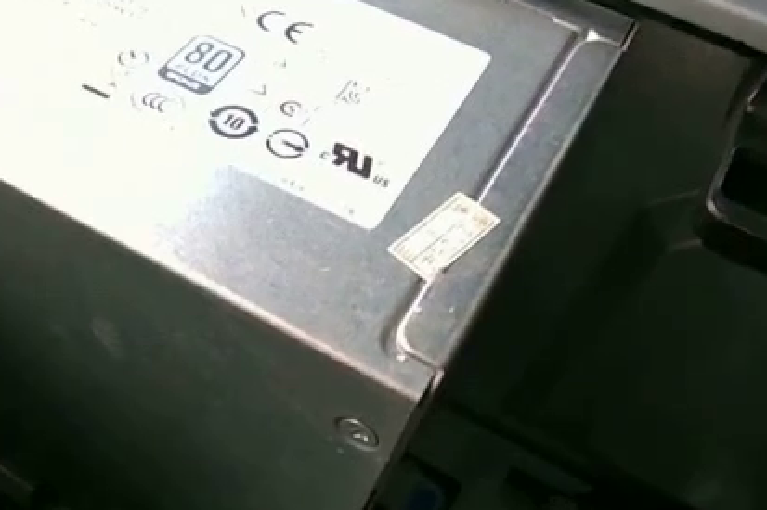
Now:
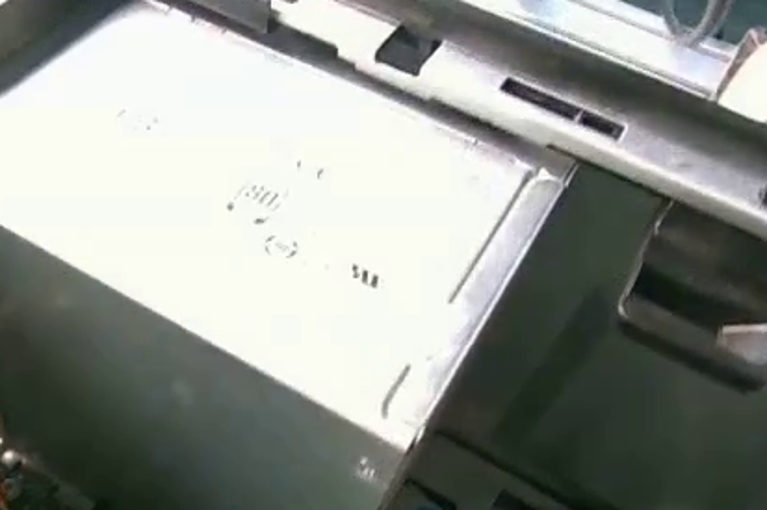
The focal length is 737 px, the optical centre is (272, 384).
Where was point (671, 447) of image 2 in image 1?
[722, 411]
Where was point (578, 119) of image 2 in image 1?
out of view
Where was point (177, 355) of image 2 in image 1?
[89, 277]
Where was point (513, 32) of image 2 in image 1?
out of view
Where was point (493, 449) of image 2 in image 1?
[502, 418]
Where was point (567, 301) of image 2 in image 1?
[603, 229]
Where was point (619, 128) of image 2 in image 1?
out of view
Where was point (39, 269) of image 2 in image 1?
out of view
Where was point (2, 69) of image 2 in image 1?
out of view
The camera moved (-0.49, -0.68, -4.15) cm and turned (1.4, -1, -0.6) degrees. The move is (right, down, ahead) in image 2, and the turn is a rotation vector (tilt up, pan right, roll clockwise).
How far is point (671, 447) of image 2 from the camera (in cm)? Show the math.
Same point in image 1: (722, 411)
Lens distortion: small
Corrected for the turn = (722, 411) rotated by (-1.4, 1, 0.6) degrees = (740, 434)
Shift in x = 740 - 671 = 69 px
Pixels from centre = 740 - 272 = 468 px
Depth = (focal length · move right - pixels from centre · move ahead) / shift = (737 · (-0.49) - 468 · (-4.15)) / 69 = (-361.13 - (-1942.2)) / 69 = 1581.07 / 69 = 22.9 cm
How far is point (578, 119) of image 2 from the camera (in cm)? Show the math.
Same point in image 1: out of view, so can't triangulate
Depth by eye ≈ 15.5 cm
